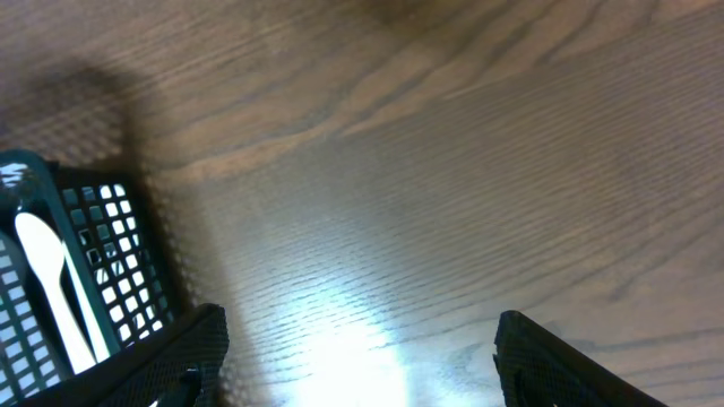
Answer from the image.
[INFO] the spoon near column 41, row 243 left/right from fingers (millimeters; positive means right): -237
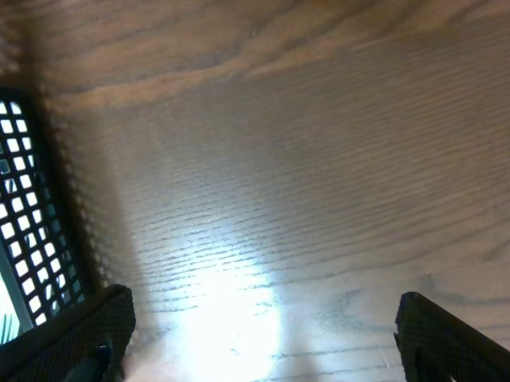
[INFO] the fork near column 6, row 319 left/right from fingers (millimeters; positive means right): -211
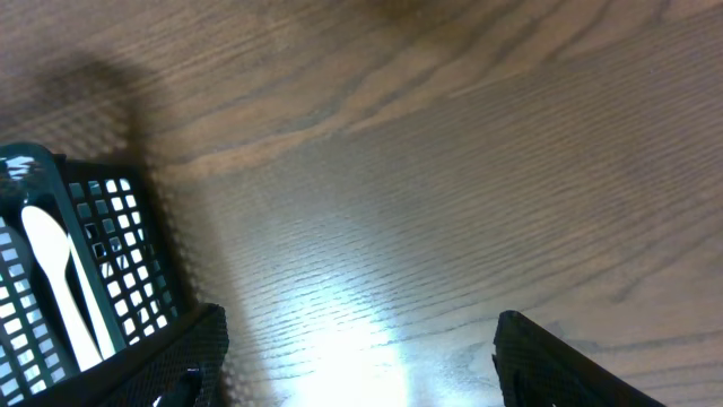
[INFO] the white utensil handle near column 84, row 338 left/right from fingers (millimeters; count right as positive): -214
